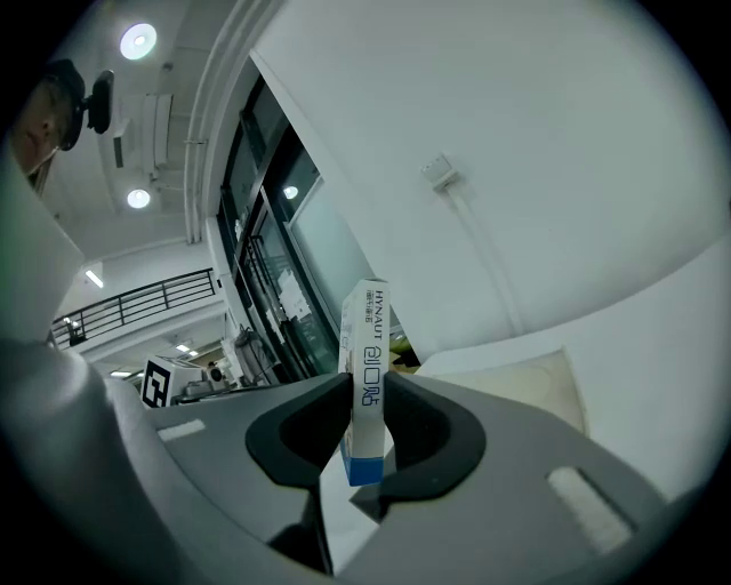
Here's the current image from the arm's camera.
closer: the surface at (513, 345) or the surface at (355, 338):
the surface at (355, 338)
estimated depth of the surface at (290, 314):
187 centimeters
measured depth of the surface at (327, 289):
141 centimeters
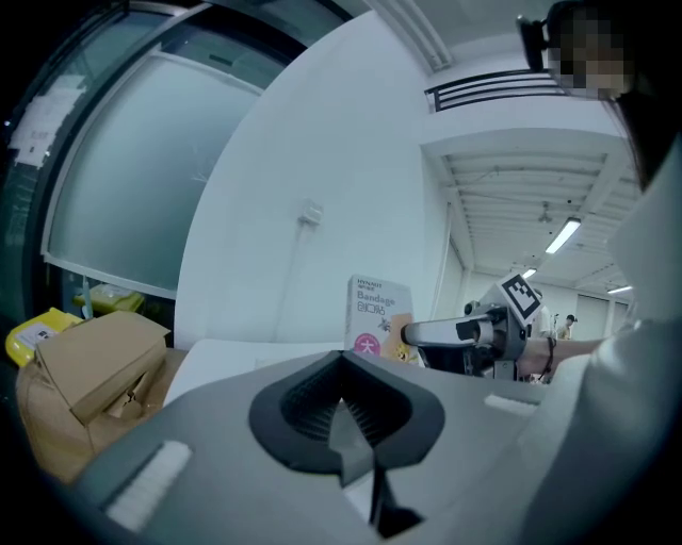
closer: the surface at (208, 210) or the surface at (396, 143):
the surface at (208, 210)
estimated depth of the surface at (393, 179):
95 centimeters
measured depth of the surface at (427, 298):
168 centimeters
